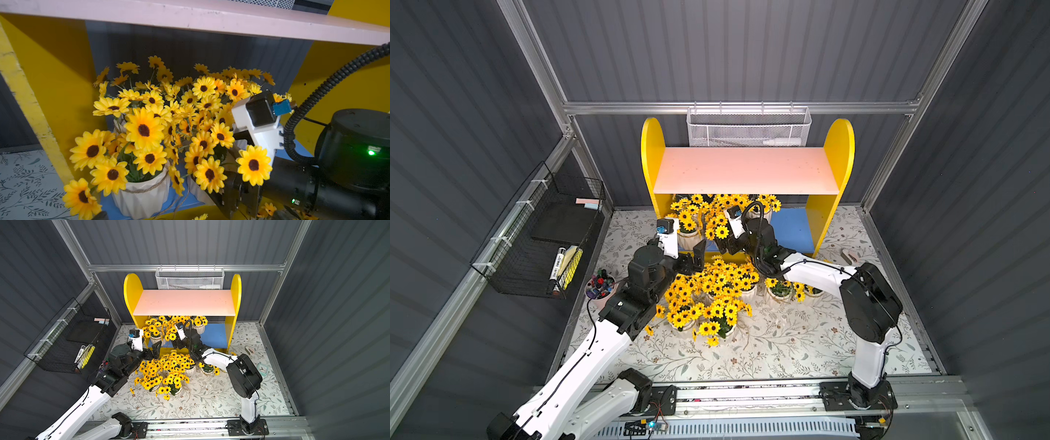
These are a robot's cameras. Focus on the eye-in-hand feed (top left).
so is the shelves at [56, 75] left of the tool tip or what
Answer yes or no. yes
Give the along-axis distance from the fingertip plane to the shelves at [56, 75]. around 9.2 centimetres
